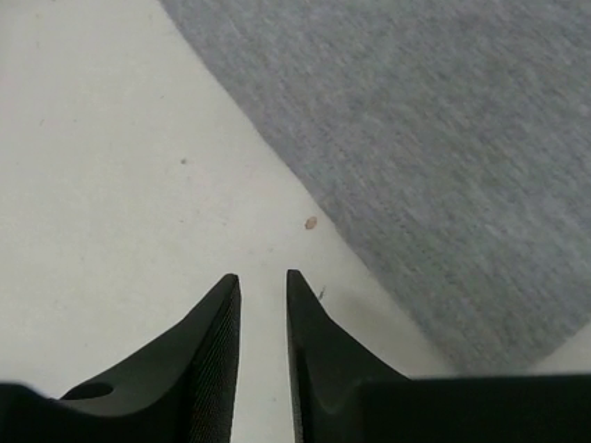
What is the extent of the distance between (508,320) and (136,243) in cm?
16.5

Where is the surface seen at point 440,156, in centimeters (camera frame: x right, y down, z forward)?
(4.7, -2.1, 18.1)

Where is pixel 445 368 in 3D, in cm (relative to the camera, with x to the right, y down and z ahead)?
(4.8, 4.7, 17.8)

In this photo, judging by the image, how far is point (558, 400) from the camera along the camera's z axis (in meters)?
0.033

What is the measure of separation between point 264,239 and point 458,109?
87mm

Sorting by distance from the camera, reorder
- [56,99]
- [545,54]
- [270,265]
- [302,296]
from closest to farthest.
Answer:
[302,296]
[545,54]
[270,265]
[56,99]

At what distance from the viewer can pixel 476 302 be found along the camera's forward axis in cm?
17.3

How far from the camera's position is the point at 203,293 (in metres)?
0.232

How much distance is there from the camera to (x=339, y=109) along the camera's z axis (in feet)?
0.658

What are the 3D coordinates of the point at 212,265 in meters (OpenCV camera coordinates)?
(-0.035, 0.019, 0.230)

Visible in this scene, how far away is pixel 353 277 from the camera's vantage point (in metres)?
0.196

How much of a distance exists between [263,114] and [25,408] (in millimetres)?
192

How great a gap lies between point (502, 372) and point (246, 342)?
97 mm

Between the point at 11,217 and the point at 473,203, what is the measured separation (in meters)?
0.259

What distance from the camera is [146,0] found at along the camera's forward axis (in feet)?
0.843

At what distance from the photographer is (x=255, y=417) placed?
0.216 metres

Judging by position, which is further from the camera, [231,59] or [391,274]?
[231,59]

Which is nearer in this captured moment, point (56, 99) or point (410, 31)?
point (410, 31)

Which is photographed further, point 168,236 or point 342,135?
point 168,236

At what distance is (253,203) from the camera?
0.721 ft

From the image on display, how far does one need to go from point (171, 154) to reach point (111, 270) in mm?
66

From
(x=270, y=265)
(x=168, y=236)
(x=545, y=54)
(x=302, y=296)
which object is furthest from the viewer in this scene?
(x=168, y=236)

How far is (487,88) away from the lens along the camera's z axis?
173 millimetres
